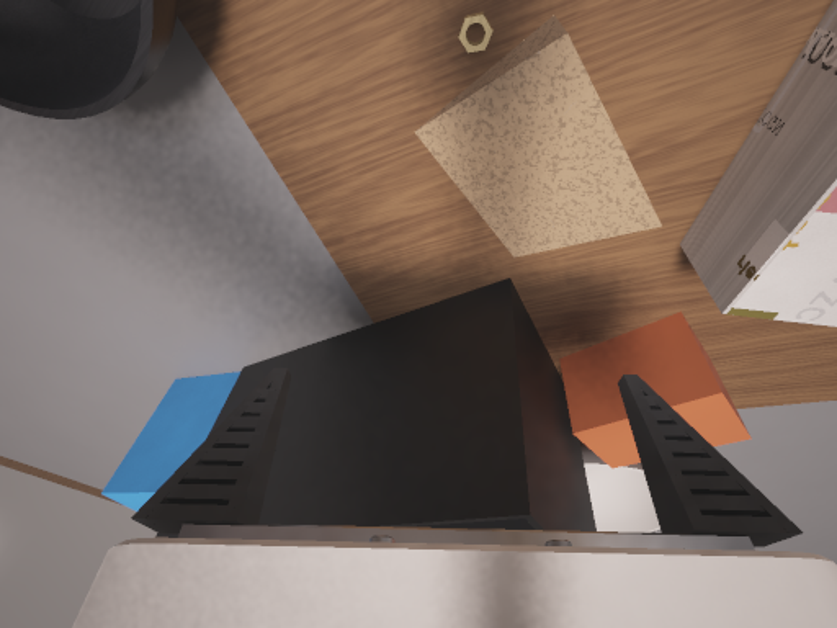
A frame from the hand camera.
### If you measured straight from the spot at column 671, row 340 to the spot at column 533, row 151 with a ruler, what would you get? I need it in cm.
12.9

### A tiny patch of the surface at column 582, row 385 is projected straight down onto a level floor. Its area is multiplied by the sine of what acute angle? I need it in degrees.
0

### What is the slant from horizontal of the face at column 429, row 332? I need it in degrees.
90

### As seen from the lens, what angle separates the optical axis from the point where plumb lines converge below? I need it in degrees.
45

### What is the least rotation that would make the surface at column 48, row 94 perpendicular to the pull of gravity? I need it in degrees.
82

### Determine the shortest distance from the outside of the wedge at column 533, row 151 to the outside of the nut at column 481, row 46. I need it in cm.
0.7

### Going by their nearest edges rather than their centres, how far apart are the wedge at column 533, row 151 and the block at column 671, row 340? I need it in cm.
8.0

